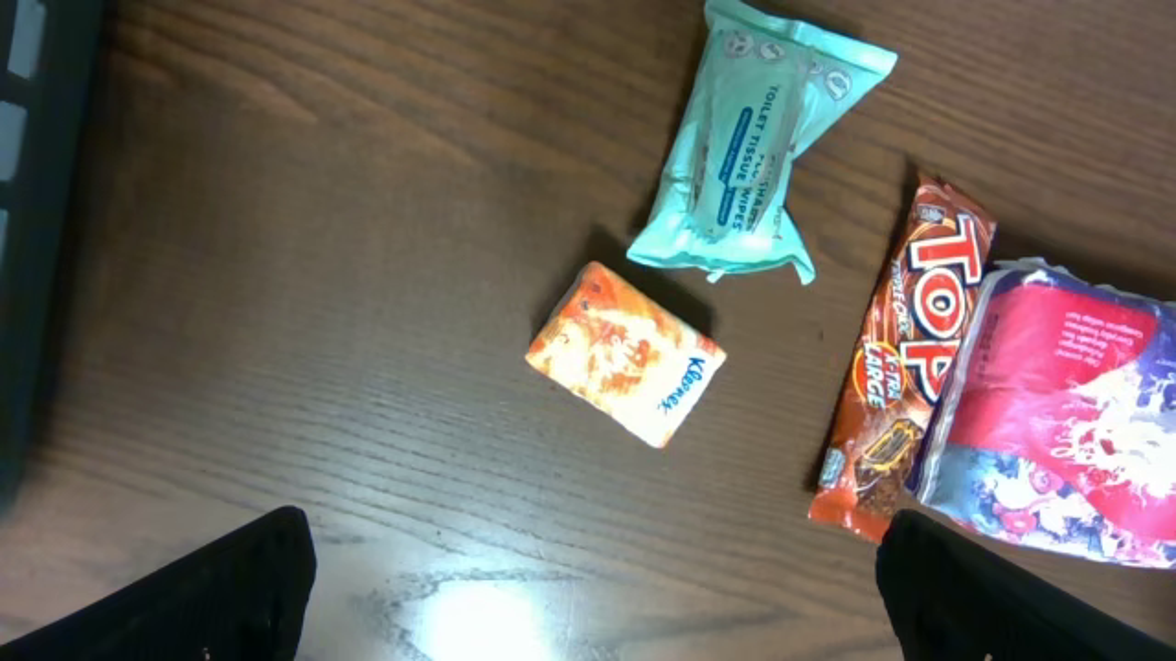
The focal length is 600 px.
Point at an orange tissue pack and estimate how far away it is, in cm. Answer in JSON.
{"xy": [625, 355], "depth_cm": 25.7}
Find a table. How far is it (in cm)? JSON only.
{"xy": [474, 617], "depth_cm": 29.1}
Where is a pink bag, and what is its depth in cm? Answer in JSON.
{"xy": [1066, 414], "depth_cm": 25.3}
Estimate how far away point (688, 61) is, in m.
0.28
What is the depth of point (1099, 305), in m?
0.26
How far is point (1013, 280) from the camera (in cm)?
26.3
